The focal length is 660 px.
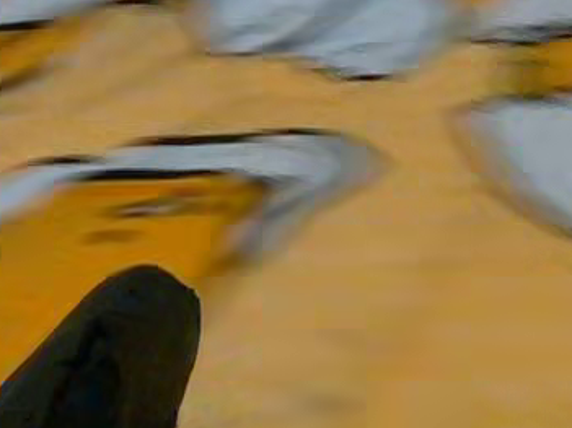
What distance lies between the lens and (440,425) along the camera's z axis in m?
0.199

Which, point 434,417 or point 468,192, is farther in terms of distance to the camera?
point 468,192

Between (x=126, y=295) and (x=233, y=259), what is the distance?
170 mm

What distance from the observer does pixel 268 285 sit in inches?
9.79

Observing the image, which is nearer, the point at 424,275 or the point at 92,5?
the point at 424,275

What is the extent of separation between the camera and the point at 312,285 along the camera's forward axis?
245mm

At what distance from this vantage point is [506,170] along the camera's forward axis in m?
0.269

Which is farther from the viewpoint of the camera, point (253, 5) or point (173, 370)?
point (253, 5)

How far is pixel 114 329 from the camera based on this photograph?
0.080 metres

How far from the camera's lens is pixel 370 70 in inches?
13.44

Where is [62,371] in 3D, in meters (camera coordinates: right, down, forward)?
(-0.023, 0.017, 0.071)

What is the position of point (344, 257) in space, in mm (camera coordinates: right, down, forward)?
(23, 17, 251)

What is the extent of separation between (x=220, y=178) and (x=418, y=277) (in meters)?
0.102

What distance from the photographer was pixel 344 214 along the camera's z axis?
10.53 inches

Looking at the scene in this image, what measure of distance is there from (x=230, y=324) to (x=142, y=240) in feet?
0.191

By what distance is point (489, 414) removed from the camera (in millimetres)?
196

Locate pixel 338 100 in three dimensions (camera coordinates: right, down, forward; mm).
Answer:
(26, -56, 326)

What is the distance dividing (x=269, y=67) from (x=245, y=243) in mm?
128

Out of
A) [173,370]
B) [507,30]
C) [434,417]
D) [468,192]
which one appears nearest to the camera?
[173,370]

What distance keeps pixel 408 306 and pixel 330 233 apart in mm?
47

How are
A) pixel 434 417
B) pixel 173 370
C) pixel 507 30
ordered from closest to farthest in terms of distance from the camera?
pixel 173 370 < pixel 434 417 < pixel 507 30

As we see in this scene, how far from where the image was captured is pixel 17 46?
404 mm

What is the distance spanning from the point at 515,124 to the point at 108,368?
0.255 meters
